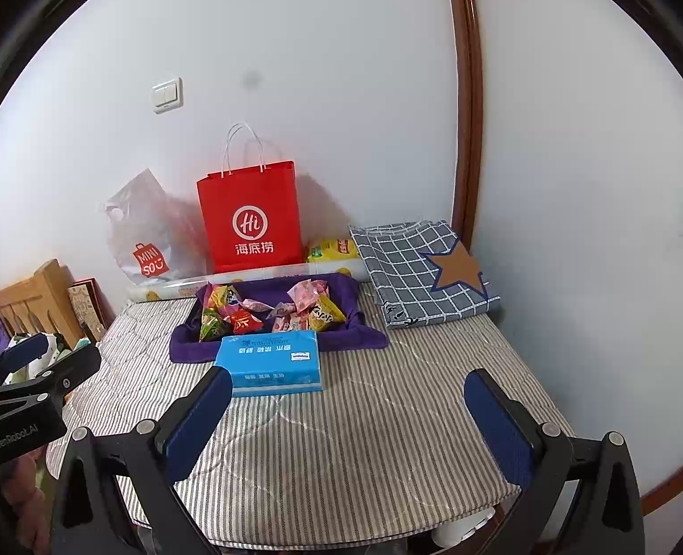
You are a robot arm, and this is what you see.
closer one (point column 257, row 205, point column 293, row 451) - point column 293, row 451
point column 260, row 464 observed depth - 10.8 in
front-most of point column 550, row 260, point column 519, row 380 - point column 519, row 380
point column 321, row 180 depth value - 27.0 in
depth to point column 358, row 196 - 28.3 in
